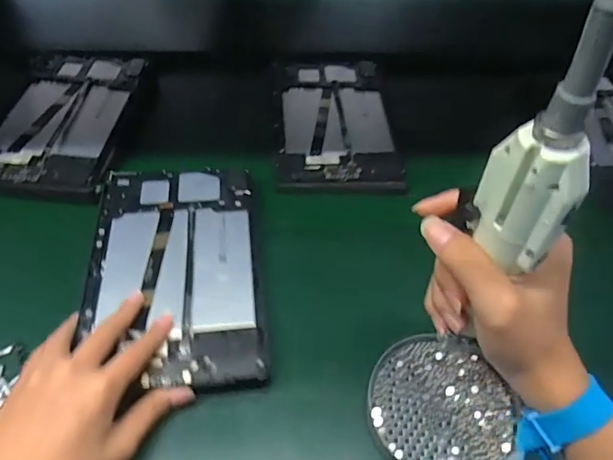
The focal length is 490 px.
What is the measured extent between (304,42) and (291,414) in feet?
3.269

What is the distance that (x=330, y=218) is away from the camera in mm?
551

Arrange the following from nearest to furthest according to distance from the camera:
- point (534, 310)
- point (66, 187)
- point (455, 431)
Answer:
point (534, 310) → point (455, 431) → point (66, 187)

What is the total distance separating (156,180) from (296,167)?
15.7cm

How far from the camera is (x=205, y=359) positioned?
1.260 feet

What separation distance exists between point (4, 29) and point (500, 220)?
123.1 centimetres

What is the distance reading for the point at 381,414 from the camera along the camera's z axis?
1.232 ft

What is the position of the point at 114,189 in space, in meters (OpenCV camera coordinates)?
(-0.198, -0.042, 0.502)

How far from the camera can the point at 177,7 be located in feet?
3.801

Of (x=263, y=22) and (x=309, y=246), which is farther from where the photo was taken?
(x=263, y=22)

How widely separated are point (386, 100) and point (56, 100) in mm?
682

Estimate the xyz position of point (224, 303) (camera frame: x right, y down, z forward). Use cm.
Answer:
(-7.1, 6.3, 41.8)

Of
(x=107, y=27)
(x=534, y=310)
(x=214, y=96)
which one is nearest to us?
(x=534, y=310)

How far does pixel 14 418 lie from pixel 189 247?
195 millimetres

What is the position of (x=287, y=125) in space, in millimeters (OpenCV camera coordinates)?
(-25, -131, 611)

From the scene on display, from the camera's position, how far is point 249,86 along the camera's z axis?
0.711 m

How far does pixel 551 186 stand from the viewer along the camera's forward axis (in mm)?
213

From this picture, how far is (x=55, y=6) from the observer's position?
1.084m

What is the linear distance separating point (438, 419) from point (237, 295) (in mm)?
191

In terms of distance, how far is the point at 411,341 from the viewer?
0.415m

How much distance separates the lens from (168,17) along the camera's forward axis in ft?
3.833

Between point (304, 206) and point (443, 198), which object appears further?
point (304, 206)

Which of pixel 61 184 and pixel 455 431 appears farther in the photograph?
pixel 61 184
